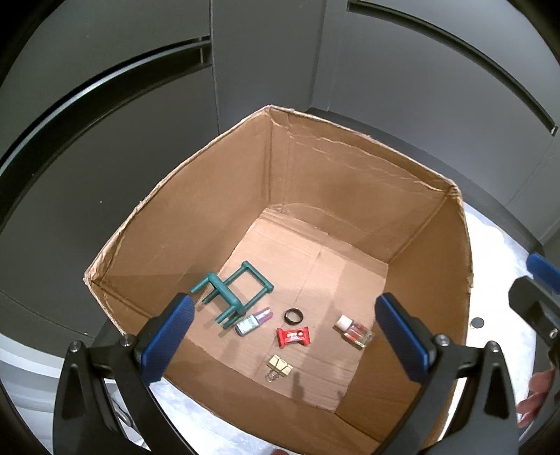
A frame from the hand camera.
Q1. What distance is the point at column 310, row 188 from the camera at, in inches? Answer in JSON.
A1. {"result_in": 13.4}

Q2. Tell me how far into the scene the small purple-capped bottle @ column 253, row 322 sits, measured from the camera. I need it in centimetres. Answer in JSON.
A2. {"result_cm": 28.0}

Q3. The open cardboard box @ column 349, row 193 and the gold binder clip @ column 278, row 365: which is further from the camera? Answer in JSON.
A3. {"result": "open cardboard box"}

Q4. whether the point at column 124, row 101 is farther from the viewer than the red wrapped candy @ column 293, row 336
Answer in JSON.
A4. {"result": false}

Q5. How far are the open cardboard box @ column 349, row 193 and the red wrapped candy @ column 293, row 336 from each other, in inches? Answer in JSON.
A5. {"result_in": 8.9}

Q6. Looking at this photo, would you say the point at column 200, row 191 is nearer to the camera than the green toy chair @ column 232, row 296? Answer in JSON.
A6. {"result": true}

